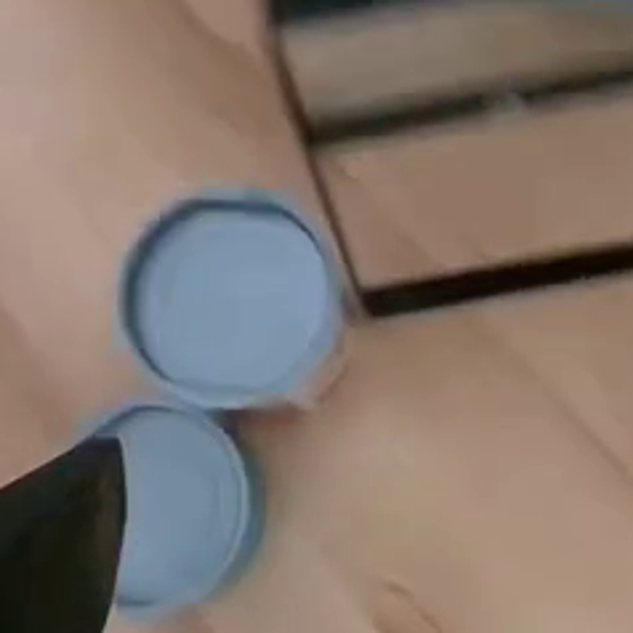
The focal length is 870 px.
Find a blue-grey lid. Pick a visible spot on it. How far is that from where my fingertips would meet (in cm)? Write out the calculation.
Where the fingertips would meet: at (408, 470), depth ≈ 10.9 cm
Blue-grey lid: at (232, 288), depth ≈ 24.8 cm
Ahead = object depth − fingertip depth = 24.8 − 10.9 = 13.9 cm
Right of the fingertips ≈ -3.7 cm
Down from the fingertips ≈ -2.9 cm
Straight-line distance = √(ahead² + right² + down²) = √(13.9² + (-3.7)² + (-2.9)²) = 14.7 cm
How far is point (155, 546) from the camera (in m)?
0.257
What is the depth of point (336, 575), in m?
0.275
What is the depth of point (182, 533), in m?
0.256
